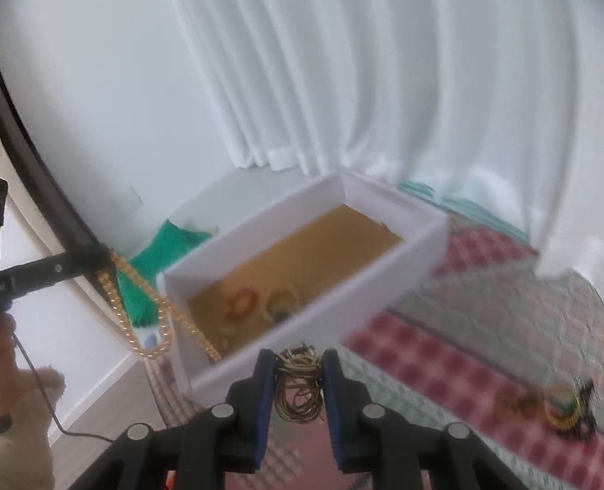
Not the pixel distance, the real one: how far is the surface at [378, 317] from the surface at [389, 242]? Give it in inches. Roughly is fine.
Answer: Straight-line distance, the surface at [378, 317] to the surface at [389, 242]: 7 in.
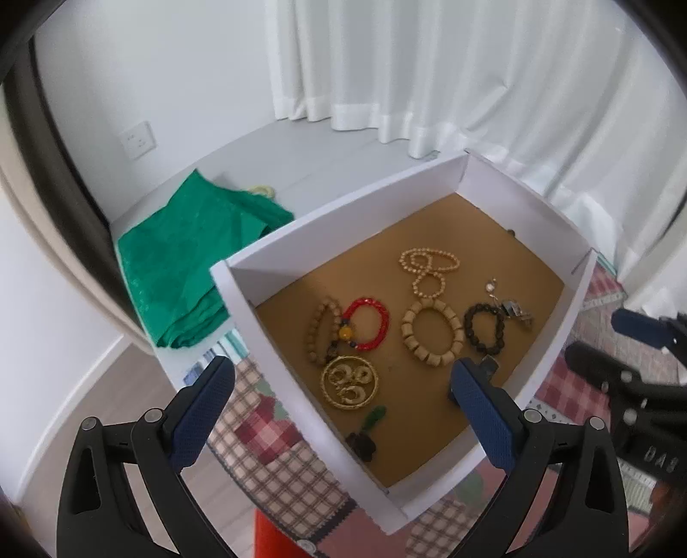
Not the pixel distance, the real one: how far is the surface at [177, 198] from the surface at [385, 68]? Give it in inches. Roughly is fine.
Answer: Straight-line distance, the surface at [177, 198] to the surface at [385, 68]: 22 in.
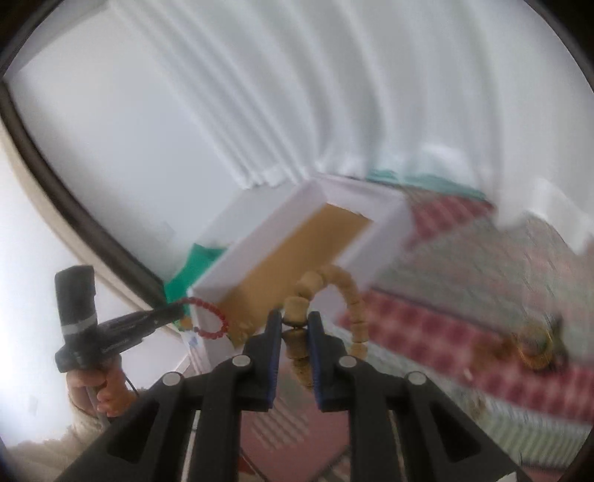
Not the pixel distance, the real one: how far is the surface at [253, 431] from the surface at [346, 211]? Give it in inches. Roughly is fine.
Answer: Straight-line distance, the surface at [253, 431] to the surface at [346, 211]: 22 in.
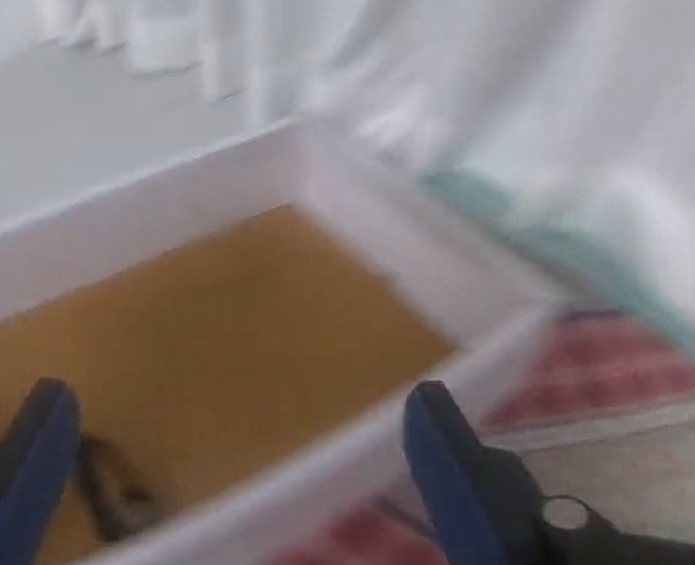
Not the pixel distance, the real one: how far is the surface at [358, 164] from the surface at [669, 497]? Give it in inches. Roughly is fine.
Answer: Straight-line distance, the surface at [358, 164] to the surface at [669, 497]: 15 in.
